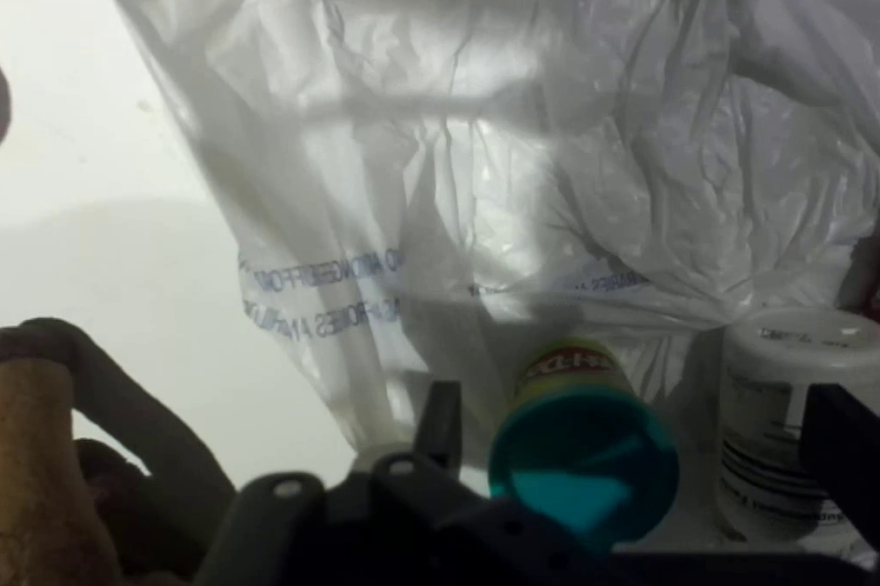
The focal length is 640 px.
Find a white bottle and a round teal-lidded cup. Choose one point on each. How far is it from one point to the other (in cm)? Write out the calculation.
White bottle: at (795, 349), depth ≈ 17.6 cm
Round teal-lidded cup: at (583, 459), depth ≈ 17.2 cm
Offset in the image plane ≈ 6.6 cm
Depth offset = 17.6 − 17.2 = 0.4 cm
Straight-line distance = √(offset in the image plane² + depth offset²) = √(6.6² + 0.4²) = 6.6 cm
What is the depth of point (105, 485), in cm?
22.1
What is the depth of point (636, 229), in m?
0.194
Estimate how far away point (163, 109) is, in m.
0.192
